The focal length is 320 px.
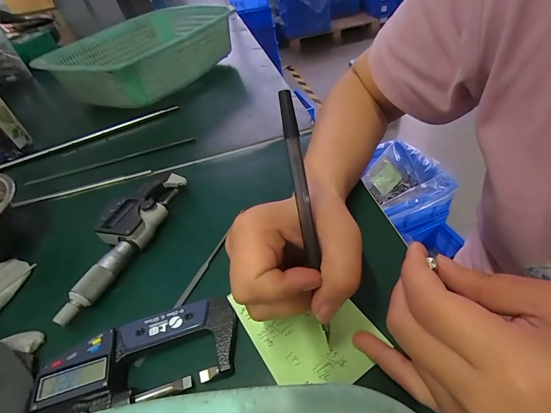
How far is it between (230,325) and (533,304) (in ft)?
0.55

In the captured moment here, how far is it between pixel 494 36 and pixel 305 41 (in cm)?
264.1

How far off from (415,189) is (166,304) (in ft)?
2.49

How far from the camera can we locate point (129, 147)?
1.550 ft

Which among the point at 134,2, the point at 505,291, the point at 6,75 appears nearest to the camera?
the point at 505,291

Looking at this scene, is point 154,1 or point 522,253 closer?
point 522,253

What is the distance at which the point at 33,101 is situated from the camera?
0.72m

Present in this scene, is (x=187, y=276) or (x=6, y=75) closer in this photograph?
(x=187, y=276)

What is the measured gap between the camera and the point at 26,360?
220 millimetres

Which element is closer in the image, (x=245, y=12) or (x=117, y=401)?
(x=117, y=401)

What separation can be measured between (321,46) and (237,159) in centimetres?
249.4

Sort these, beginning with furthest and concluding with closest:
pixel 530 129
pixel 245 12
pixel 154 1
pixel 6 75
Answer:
pixel 245 12
pixel 154 1
pixel 6 75
pixel 530 129

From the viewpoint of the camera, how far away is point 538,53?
16.2cm

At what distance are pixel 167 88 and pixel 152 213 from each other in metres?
0.28

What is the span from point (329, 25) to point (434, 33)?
106.15 inches

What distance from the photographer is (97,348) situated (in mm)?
202

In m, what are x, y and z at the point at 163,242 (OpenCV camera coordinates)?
(-0.099, 0.033, 0.295)

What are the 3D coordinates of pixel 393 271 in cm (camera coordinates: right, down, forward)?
(8.8, 4.8, 22.6)

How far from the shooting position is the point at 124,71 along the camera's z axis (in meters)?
0.42

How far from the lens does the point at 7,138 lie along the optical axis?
425 mm

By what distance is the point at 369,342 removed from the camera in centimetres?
18.0

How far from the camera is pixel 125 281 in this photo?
0.26 meters

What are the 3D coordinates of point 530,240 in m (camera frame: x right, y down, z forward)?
(0.159, 0.021, 0.184)
